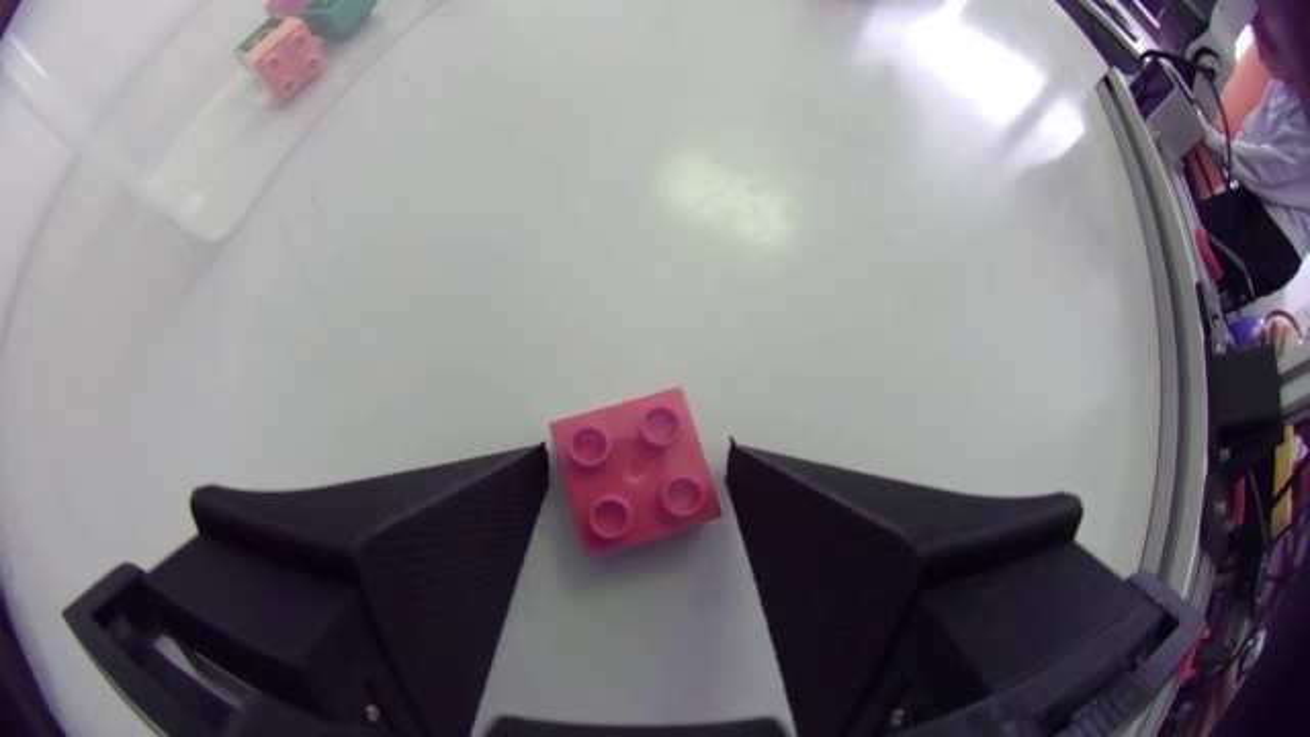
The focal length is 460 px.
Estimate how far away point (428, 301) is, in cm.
13.0
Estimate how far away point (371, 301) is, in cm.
12.9
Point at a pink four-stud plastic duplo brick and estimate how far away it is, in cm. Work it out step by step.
Position in the image: (635, 469)
Edge pixels: (615, 405), (654, 539)
Apparent size = sqrt((654 - 615)^2 + (539 - 405)^2) = 140 px
True size: about 3.2 cm
Distance from the camera = focal length * true size / apparent size = 460 * 3.2 / 140 = 10.5 cm
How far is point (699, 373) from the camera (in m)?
0.126
